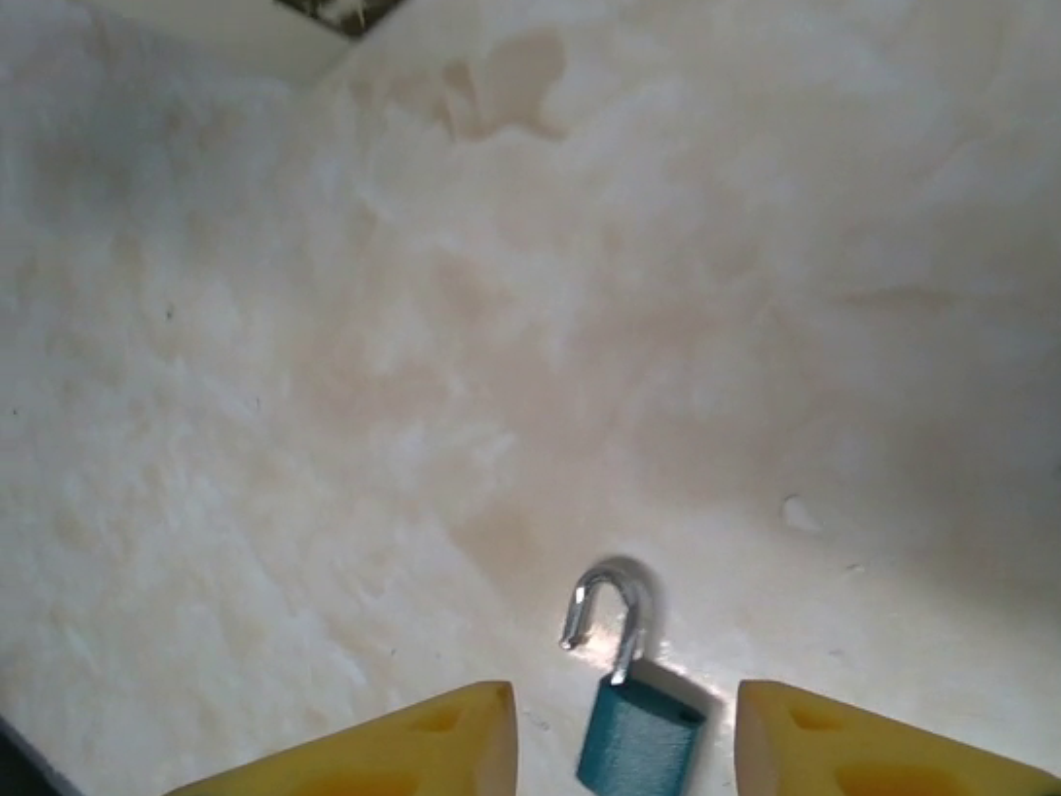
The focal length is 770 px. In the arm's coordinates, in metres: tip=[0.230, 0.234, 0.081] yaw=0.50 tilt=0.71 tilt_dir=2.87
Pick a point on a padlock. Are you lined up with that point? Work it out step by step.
Padlock: at (643, 744)
Going straight down, the gripper lands at: (808, 610)
Offset right in the image ≈ -0.032 m
Offset up in the image ≈ -0.030 m
Image right, in the arm's axes = (cos(yaw), sin(yaw)) = (cos(0.50), sin(0.50)) = (0.878, 0.479)
Image up, in the arm's axes = (-sin(yaw), cos(yaw)) = (-0.479, 0.878)
Move = offset right × image right + offset up × image up = -0.032 × (0.878, 0.479) + (-0.030) × (-0.479, 0.878) = (-0.014, -0.042) m
Goal = tip + move = (0.230, 0.234) + (-0.014, -0.042) = (0.216, 0.192) m
Distance to move = √((-0.014)² + (-0.042)²) = 0.044 m
Lined up (within 0.02 m)? 0.044 ≥ 0.02, so no
